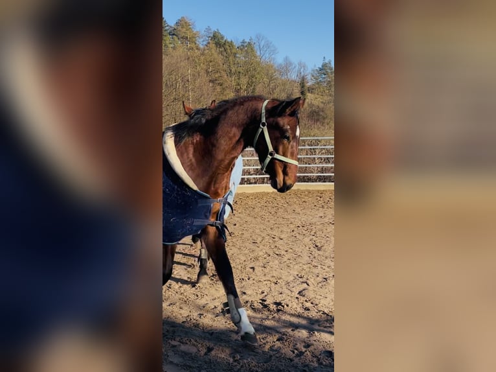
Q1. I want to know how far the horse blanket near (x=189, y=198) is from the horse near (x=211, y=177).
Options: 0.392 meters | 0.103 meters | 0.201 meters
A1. 0.201 meters

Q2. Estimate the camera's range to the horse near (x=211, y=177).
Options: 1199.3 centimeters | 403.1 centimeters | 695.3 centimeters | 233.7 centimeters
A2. 403.1 centimeters

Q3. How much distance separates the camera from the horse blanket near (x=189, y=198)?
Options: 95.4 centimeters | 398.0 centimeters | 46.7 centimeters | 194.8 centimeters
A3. 398.0 centimeters

